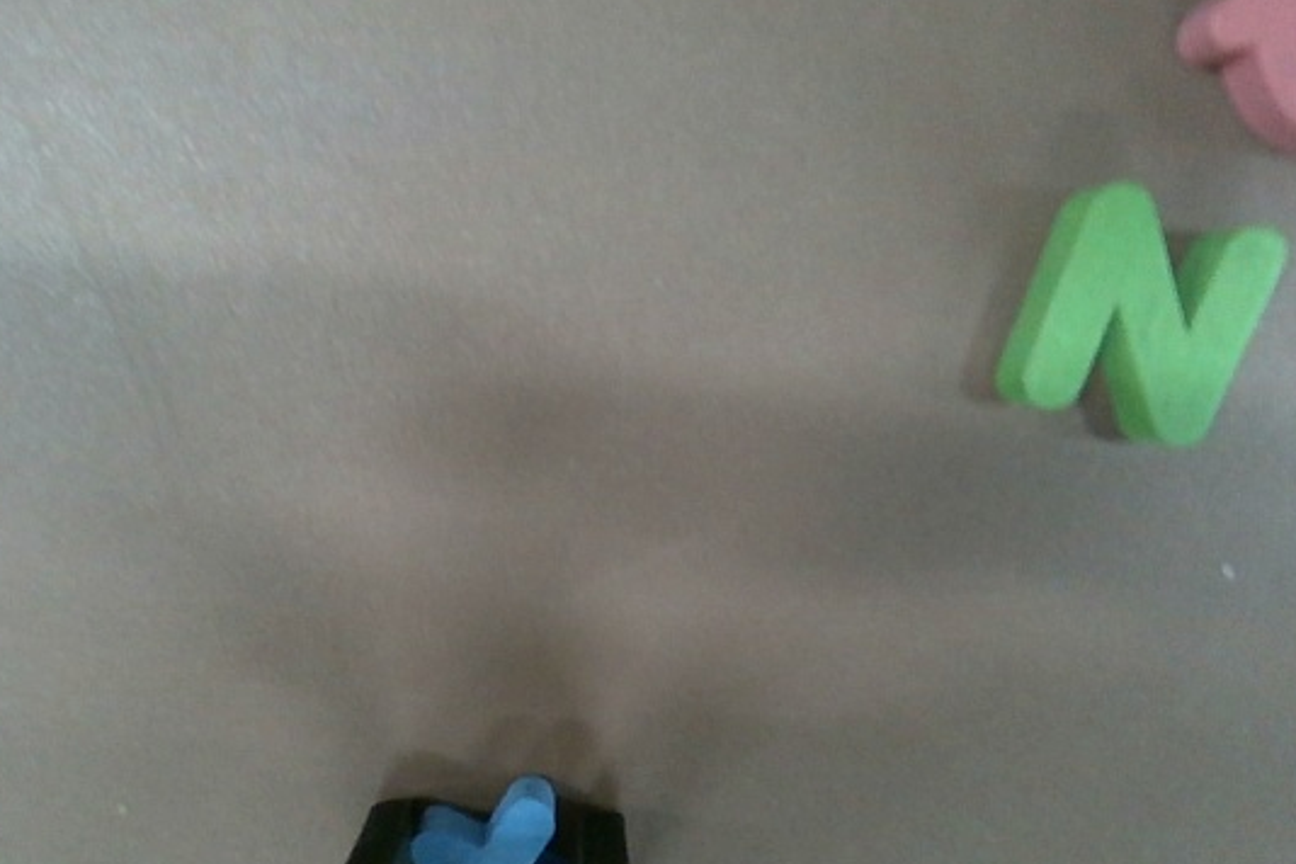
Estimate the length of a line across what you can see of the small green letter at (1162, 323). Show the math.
Actual size ≈ 3.1 cm
Edges: (1037, 274), (1240, 354)
Size in the image = √((1240 − 1037)² + (354 − 274)²) = 218 px
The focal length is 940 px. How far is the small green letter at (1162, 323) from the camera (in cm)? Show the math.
Distance from the camera = focal length × actual size ÷ size in the image = 940 × 3.1 ÷ 218 = 13.4 cm
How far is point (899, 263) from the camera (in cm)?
13.5
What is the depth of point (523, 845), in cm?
14.5
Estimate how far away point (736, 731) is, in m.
0.152
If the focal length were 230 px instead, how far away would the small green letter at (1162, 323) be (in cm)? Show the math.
Distance from the camera = focal length × actual size ÷ size in the image = 230 × 3.1 ÷ 218 = 3.3 cm
